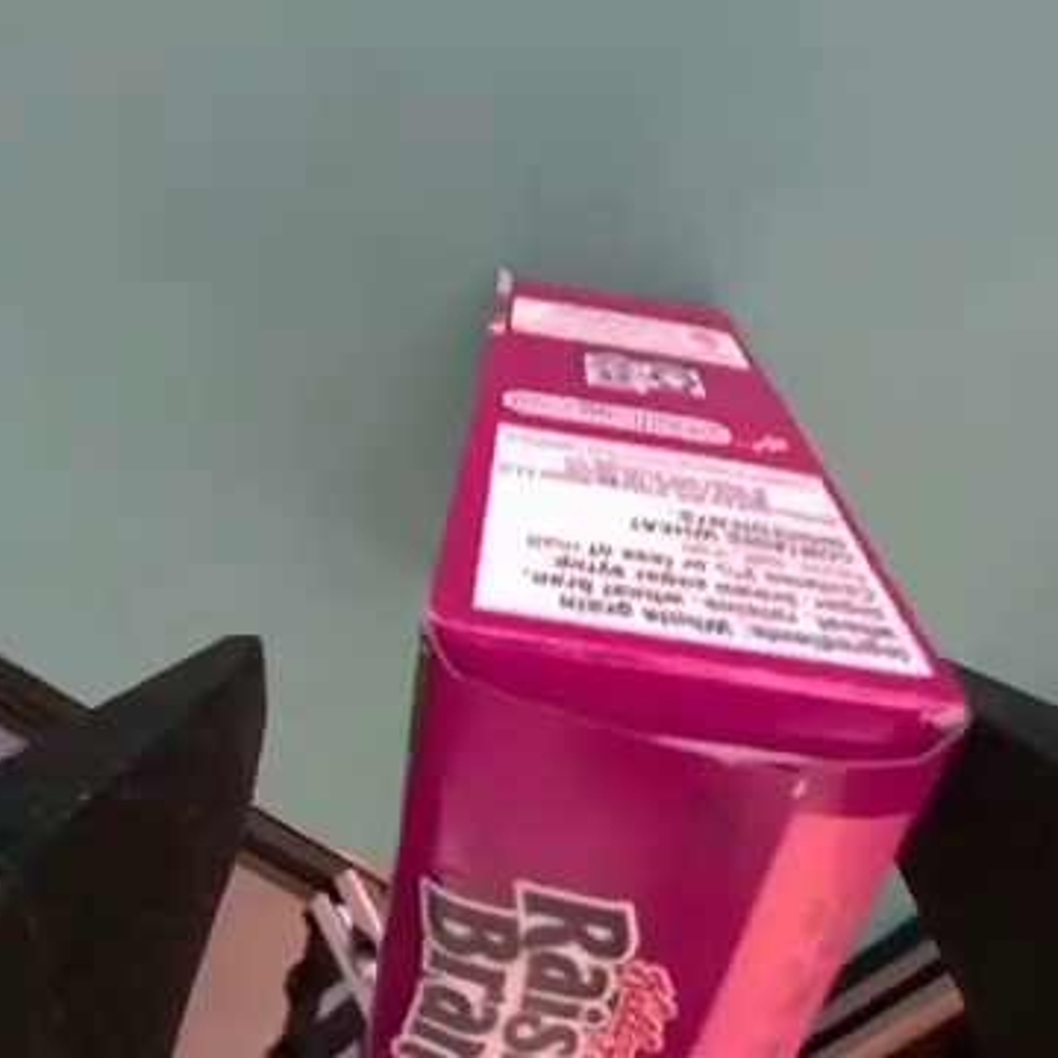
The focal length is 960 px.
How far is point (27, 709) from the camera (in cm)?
23.5
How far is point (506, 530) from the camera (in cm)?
8.6
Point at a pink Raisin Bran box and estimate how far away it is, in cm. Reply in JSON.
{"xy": [656, 692], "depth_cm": 7.2}
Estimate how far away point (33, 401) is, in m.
0.208
